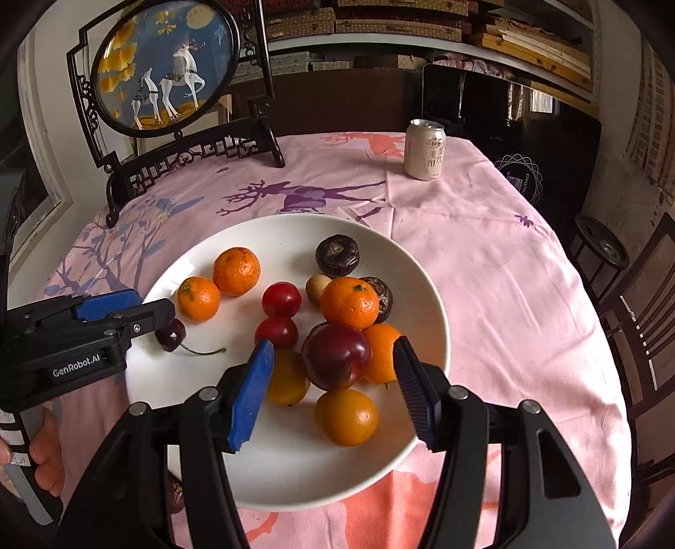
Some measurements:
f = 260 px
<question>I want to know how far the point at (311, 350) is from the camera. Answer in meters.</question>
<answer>Maybe 0.138 m.</answer>
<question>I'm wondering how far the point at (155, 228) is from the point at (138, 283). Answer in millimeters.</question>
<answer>Close to 122 mm.</answer>
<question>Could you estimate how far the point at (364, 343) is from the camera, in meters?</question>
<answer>It's about 0.143 m away.</answer>
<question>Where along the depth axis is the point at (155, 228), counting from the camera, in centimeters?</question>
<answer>I'd estimate 33.3 cm.</answer>
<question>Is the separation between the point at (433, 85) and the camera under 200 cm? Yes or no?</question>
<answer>yes</answer>
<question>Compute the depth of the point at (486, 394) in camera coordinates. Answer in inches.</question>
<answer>I'd estimate 6.2 in.</answer>
